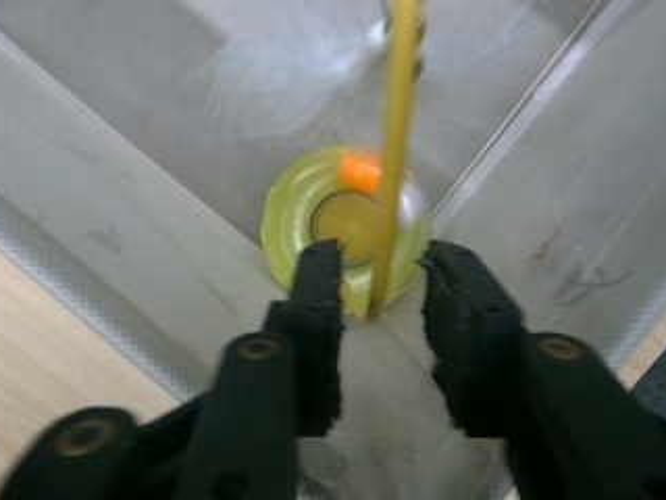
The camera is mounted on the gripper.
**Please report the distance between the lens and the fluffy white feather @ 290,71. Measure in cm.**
27.0 cm

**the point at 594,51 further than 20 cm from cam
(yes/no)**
Yes

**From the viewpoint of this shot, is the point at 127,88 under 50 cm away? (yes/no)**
Yes

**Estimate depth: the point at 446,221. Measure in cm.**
27.2 cm

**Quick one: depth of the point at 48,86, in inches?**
10.6 in

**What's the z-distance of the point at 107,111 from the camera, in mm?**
273 mm

